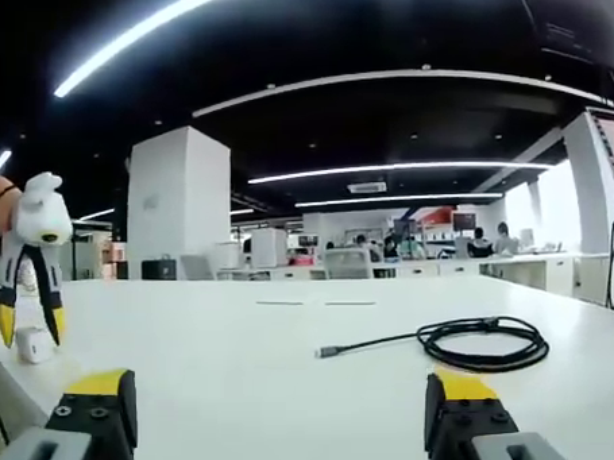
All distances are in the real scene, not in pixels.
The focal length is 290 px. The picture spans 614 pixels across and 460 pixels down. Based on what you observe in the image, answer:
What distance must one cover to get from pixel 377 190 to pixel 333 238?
1.34 metres

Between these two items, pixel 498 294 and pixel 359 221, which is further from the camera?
pixel 359 221

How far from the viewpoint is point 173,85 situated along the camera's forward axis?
2.64 m

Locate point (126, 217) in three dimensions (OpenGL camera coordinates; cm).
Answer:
(-263.4, 22.8, -358.1)

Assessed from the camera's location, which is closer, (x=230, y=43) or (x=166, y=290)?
(x=166, y=290)

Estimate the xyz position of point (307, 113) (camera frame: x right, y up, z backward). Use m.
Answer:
(0.024, 1.549, -3.584)

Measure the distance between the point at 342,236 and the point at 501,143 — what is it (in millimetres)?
3716

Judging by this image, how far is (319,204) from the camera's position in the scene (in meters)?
5.96

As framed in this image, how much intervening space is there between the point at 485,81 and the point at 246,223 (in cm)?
500.4

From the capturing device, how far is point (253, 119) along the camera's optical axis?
143.09 inches

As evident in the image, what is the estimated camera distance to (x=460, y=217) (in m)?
5.06

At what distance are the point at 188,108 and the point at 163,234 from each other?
1.62 m

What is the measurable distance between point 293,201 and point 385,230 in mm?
1980

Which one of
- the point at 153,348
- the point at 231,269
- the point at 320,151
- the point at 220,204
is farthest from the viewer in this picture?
the point at 320,151

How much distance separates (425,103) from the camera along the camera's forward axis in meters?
3.21

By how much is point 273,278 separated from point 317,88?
2.22 meters

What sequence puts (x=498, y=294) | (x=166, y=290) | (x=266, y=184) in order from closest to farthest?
(x=498, y=294)
(x=166, y=290)
(x=266, y=184)

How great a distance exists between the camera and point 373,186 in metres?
5.64

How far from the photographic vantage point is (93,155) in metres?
3.60

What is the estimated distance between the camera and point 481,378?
0.20 metres

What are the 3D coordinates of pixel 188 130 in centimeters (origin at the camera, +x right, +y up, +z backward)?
(-151.0, 133.5, -333.1)

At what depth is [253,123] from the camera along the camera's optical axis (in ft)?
12.24

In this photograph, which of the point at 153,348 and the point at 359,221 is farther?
the point at 359,221
